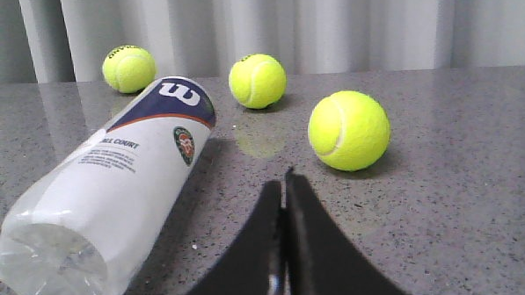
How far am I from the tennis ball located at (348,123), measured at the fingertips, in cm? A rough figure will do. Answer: 22
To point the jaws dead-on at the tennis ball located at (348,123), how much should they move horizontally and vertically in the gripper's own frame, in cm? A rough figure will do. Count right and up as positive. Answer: (5, -7)
